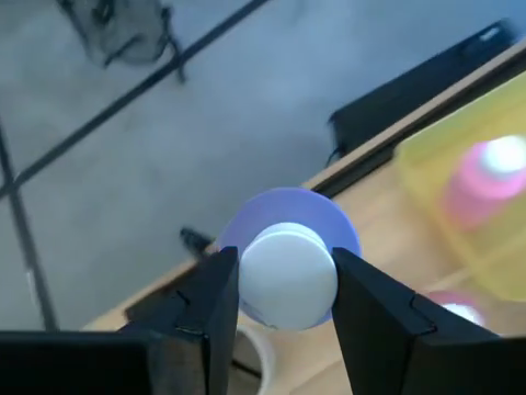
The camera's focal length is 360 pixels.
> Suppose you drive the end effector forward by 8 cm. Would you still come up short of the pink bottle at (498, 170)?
yes
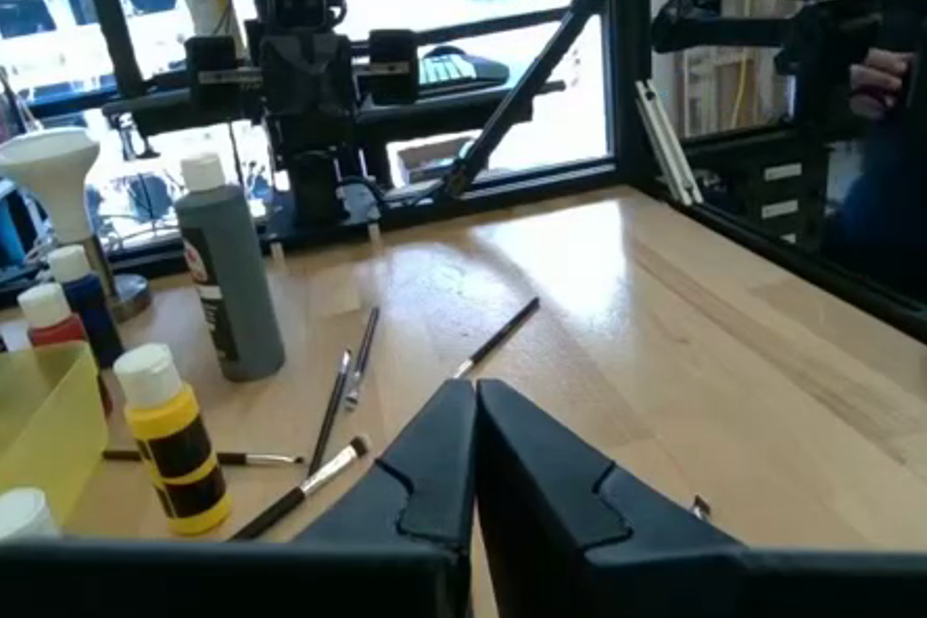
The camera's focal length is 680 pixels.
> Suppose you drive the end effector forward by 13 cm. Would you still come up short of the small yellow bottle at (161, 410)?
yes
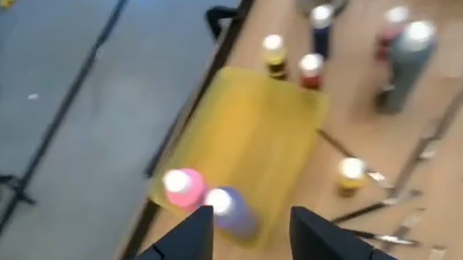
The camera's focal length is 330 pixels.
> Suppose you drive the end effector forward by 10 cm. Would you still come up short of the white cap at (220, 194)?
yes
